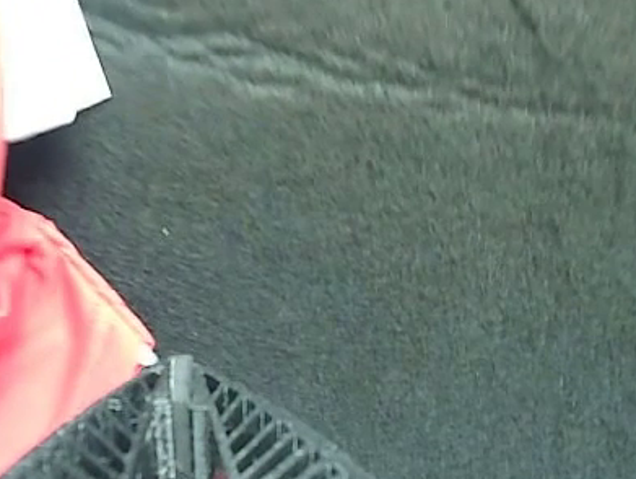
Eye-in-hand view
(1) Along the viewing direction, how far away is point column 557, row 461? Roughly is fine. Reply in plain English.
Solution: Close to 0.23 meters.
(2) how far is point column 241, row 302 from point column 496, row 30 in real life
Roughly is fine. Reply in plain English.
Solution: Around 0.10 meters.
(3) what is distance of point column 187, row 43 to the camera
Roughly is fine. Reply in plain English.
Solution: Depth: 0.20 meters.
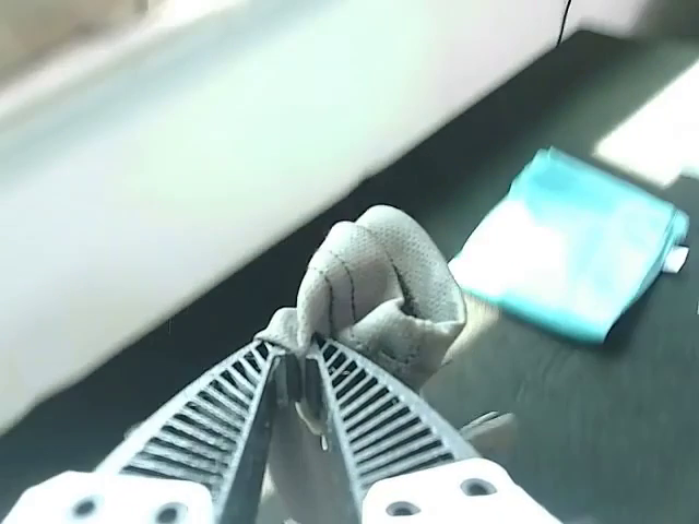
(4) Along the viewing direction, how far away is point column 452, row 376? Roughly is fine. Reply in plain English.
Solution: Close to 0.43 meters.
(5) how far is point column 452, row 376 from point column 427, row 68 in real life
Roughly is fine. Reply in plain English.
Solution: Around 0.37 meters.
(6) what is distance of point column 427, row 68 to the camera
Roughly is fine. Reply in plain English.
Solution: Depth: 0.59 meters.
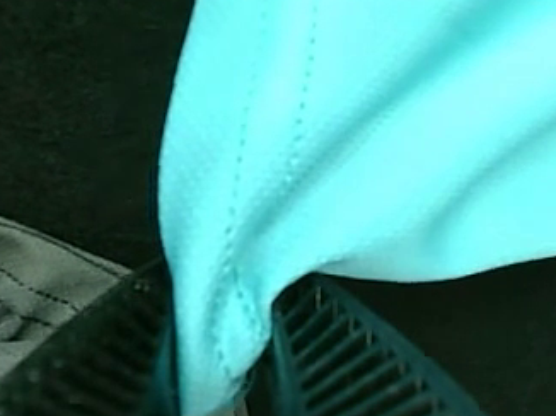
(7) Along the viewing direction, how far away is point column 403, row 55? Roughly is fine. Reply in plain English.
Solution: Close to 0.13 meters.
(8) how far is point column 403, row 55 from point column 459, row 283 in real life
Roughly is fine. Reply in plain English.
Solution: Around 0.08 meters.
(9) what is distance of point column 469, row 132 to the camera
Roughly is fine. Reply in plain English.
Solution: Depth: 0.14 meters.
